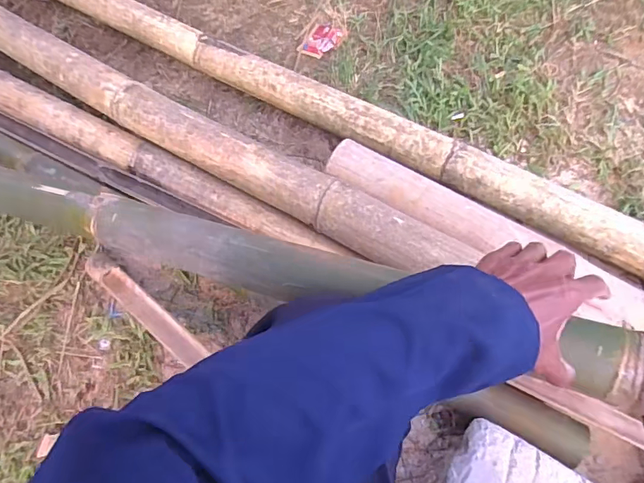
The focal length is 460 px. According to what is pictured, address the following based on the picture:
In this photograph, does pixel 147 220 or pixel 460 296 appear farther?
pixel 147 220

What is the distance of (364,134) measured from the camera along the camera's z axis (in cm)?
76.0

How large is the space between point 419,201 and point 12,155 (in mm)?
704

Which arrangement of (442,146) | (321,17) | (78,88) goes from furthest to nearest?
(321,17) → (78,88) → (442,146)

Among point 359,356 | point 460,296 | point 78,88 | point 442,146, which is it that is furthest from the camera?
point 78,88

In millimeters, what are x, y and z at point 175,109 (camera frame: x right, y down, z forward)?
(-236, -214, 736)

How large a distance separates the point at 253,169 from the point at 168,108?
0.645 feet

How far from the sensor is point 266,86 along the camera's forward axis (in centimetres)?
81.3

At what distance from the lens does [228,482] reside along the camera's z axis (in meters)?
0.225

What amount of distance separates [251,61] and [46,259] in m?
0.510

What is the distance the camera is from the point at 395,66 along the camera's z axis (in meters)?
0.872

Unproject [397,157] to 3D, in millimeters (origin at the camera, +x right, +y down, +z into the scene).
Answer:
(124, -137, 746)

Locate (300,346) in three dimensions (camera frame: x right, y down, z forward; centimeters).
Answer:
(-1.2, 6.1, 26.2)

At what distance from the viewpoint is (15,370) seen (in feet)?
2.420

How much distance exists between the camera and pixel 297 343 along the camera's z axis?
0.262 meters

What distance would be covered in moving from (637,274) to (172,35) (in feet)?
2.899

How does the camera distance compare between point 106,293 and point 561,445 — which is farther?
point 106,293

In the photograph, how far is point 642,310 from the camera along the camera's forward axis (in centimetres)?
58.8

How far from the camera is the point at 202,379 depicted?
0.246 metres

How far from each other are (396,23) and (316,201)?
1.635ft

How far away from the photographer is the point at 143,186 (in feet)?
2.502

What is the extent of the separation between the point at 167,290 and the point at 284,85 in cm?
40.4

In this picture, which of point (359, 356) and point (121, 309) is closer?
point (359, 356)
